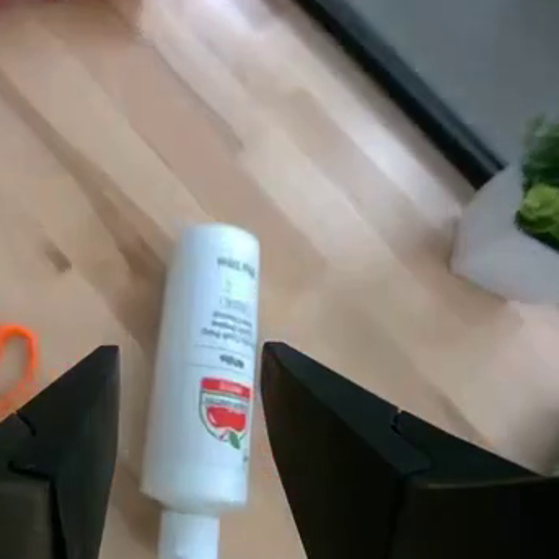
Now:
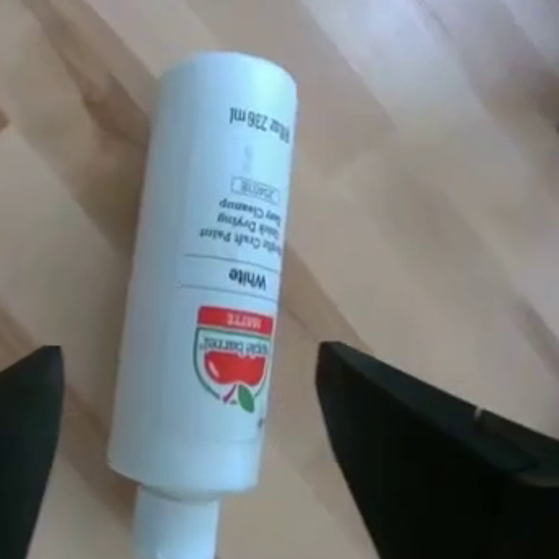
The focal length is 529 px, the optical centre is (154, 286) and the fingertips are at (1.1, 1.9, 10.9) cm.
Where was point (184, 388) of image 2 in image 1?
[194, 429]
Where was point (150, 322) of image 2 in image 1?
[170, 389]
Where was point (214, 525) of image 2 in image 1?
[216, 533]
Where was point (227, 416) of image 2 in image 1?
[222, 449]
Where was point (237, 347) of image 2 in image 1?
[227, 404]
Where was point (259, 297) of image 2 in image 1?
[240, 373]
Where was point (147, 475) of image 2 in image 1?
[170, 493]
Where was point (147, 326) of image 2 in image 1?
[168, 392]
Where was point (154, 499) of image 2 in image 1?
[174, 515]
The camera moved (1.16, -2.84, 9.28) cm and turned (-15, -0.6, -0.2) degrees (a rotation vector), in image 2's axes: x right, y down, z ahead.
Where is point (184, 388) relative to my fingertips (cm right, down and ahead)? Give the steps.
Match in image 1: (194, 429)
Lens distortion: small
Without the rotation = (194, 429) rotated by (15, 0.6, 0.2) degrees = (198, 287)
Parallax in y = 287 - 388 = -101 px
Pixels from centre = 287 - 286 = 1 px
Depth = (focal length · move down - pixels from centre · move ahead) / parallax = (529 · (-2.84) - 1 · 9.28) / (-101) = (-1502.36 - 9.28) / (-101) = -1511.64 / (-101) = 15.0 cm
Right of the camera = (x - centre x) · depth / focal length = (184 - 154) · 15.0 / 529 = 0.9 cm
Down from the camera = (y - centre y) · depth / focal length = (388 - 286) · 15.0 / 529 = 2.9 cm
From the fingertips = (right, down, depth) - fingertips = (0.9, 2.9, 15.0) - (1.1, 1.9, 10.9) = (-0.2, 1.0, 4.1) cm
Between the fingers? no
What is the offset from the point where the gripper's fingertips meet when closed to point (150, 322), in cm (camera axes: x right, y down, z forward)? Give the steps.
Match in image 1: (170, 389)
Lens distortion: small
Without the rotation = (170, 389) rotated by (15, 0.6, 0.2) degrees = (175, 249)
Parallax in y = 249 - 322 = -73 px
Pixels from centre = 249 - 286 = -37 px
Depth = (focal length · move down - pixels from centre · move ahead) / parallax = (529 · (-2.84) - (-37) · 9.28) / (-73) = (-1502.36 - (-343.36)) / (-73) = -1159 / (-73) = 15.9 cm
Right of the camera = (x - centre x) · depth / focal length = (150 - 154) · 15.9 / 529 = -0.1 cm
Down from the camera = (y - centre y) · depth / focal length = (322 - 286) · 15.9 / 529 = 1.1 cm
From the fingertips = (right, down, depth) - fingertips = (-0.1, 1.1, 15.9) - (1.1, 1.9, 10.9) = (-1.2, -0.8, 5.0) cm
Between the fingers? no
